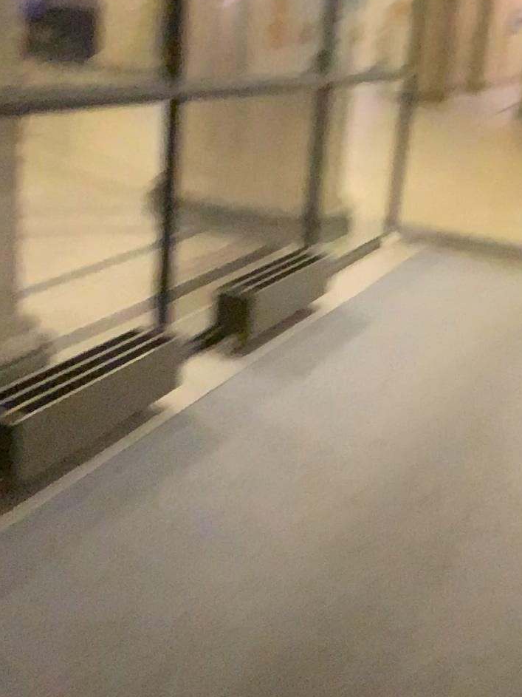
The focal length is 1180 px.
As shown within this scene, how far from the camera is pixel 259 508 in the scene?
148 inches

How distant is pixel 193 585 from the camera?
3.21 metres

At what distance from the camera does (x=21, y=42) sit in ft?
14.5

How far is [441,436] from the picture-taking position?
4529 mm

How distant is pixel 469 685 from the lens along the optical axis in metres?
2.82

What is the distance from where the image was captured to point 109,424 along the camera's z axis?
162 inches

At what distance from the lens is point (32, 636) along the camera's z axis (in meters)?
2.89

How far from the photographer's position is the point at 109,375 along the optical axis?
4.12 meters

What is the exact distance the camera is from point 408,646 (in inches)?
117
